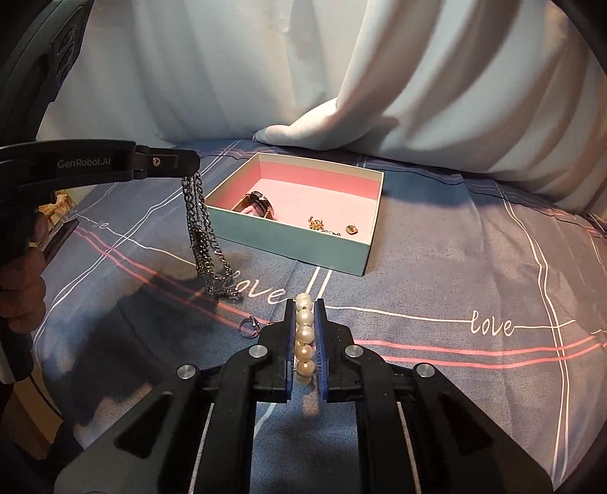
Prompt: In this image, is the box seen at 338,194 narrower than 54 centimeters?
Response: Yes.

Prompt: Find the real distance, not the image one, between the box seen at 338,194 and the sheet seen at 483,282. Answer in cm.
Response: 23.8

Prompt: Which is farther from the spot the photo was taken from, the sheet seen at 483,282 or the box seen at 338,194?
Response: box

